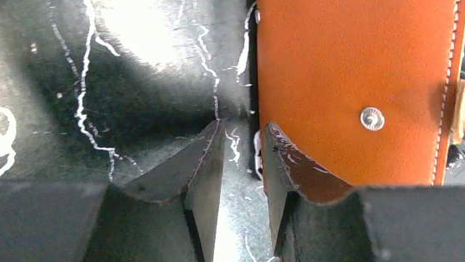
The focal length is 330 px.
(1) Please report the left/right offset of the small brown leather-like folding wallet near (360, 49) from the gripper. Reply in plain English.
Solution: The left-right offset of the small brown leather-like folding wallet with respect to the end effector is 1.7 inches to the right.
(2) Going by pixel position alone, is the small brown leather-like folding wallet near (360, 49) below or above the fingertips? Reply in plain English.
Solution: The small brown leather-like folding wallet near (360, 49) appears above the fingertips in the picture.
